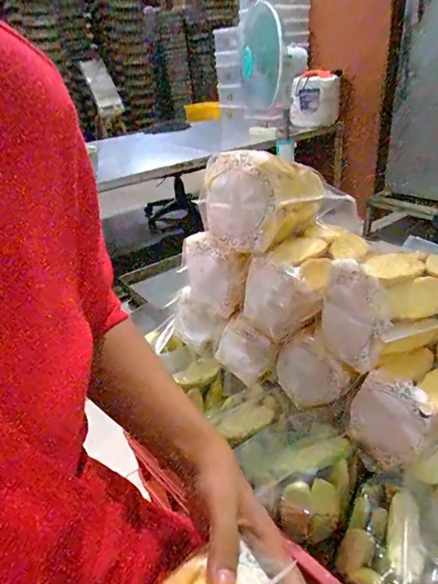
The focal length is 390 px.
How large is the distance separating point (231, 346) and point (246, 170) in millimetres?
269

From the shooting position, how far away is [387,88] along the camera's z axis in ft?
2.425

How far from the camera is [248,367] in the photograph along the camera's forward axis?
59.1 cm

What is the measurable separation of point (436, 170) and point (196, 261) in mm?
733

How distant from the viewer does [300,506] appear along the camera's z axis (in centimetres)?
44.7

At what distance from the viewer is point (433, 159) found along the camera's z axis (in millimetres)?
938

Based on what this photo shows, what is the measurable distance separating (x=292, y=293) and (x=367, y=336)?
0.103 metres

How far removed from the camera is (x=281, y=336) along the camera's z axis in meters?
0.521

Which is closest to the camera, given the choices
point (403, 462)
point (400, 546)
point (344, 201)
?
point (400, 546)

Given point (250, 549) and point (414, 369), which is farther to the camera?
point (414, 369)

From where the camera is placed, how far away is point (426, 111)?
71.9 centimetres

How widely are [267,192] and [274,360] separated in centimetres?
23.0

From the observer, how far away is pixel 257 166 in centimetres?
44.2

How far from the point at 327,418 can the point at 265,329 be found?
13.9 cm

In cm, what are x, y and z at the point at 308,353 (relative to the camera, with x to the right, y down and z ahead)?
(11.4, 7.8, 49.7)

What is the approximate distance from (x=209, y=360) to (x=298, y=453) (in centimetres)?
21.7

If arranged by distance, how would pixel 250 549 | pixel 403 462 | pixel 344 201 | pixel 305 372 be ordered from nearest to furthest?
pixel 250 549
pixel 403 462
pixel 305 372
pixel 344 201

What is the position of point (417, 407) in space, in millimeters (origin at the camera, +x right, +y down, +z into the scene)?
(201, 117, 394)

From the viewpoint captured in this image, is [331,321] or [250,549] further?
[331,321]

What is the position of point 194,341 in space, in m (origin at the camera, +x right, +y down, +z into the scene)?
(-0.040, 0.084, 0.668)

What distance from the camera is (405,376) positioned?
16.61 inches

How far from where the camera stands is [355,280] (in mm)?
408

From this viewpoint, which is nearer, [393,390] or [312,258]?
[393,390]
